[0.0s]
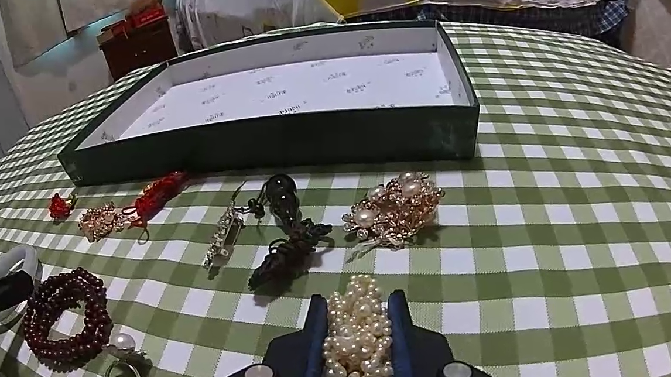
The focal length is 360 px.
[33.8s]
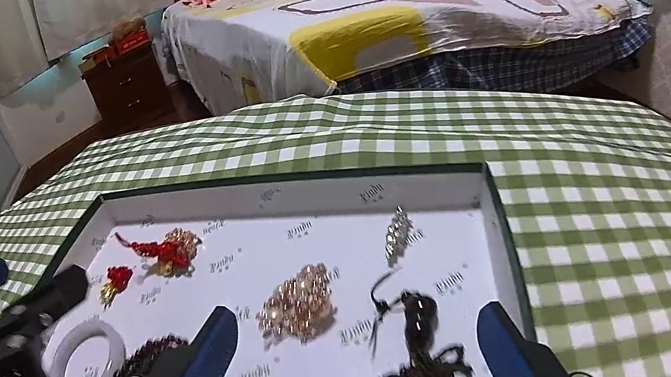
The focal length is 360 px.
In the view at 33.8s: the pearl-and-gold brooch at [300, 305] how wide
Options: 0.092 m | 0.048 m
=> 0.048 m
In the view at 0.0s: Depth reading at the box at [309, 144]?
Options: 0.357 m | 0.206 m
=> 0.206 m
